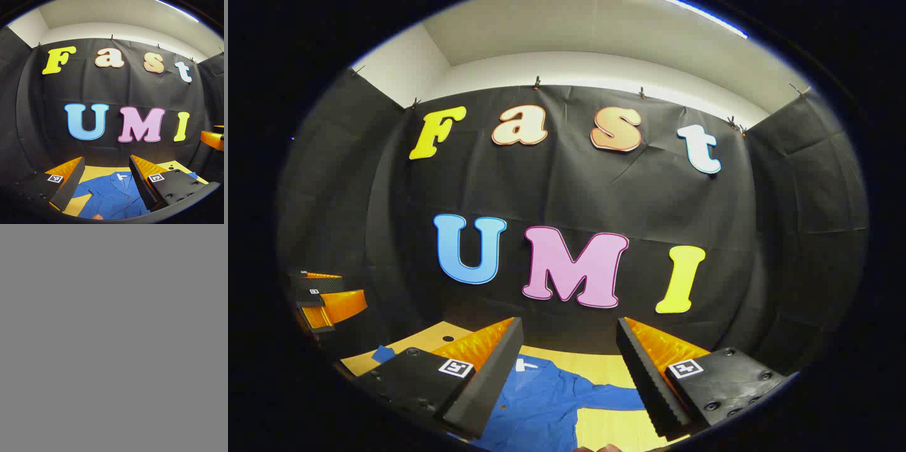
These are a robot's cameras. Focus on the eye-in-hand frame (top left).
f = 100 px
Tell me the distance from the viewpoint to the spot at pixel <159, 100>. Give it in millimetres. about 688 mm
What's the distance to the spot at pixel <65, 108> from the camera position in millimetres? about 677 mm
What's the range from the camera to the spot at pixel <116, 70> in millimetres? about 684 mm
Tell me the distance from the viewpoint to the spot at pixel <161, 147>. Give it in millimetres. about 705 mm
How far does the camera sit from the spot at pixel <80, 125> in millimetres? about 687 mm
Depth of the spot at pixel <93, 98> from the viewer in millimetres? about 681 mm
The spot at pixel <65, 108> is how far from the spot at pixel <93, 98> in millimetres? about 220 mm
